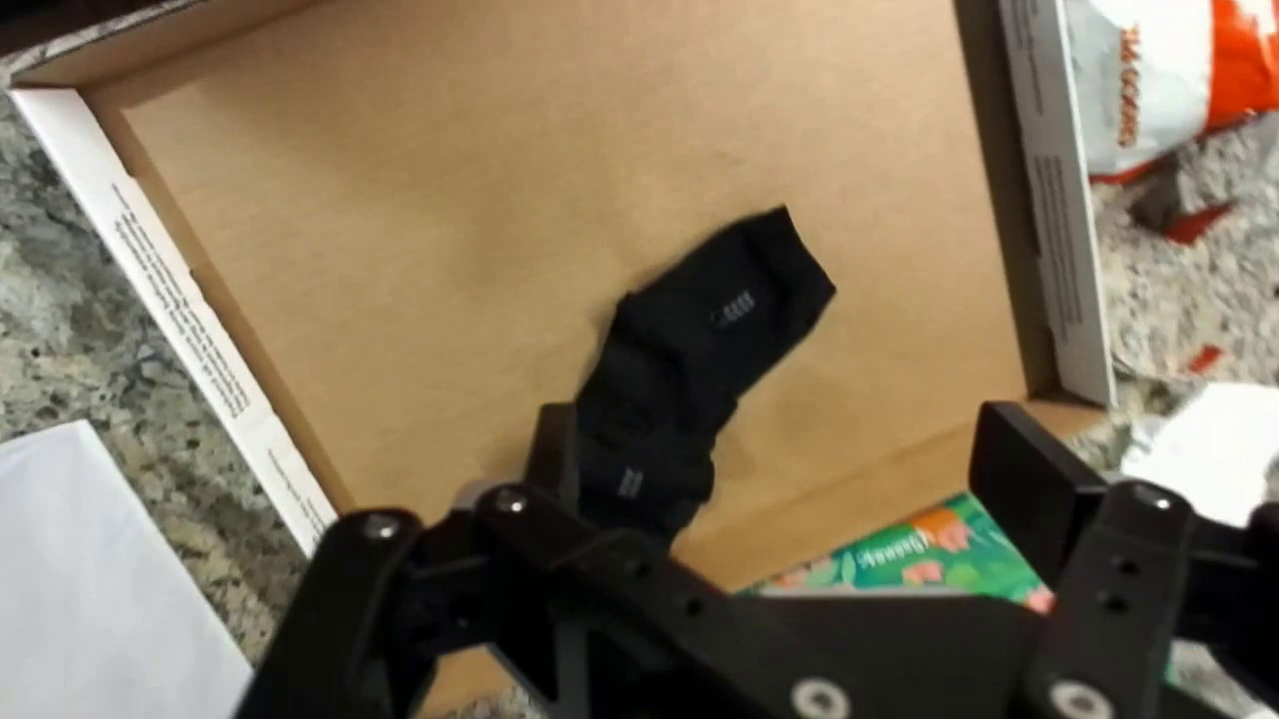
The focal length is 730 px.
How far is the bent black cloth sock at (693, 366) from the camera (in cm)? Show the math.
Real size ≈ 7.8 cm
Opposite edges: (613, 317), (742, 396)
Apparent size = sqrt((742 - 613)^2 + (396 - 317)^2) = 151 px
Distance = focal length * real size / apparent size = 730 * 7.8 / 151 = 37.7 cm
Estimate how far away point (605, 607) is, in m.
0.087
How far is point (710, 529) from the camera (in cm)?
40.0
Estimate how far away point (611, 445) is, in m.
0.334
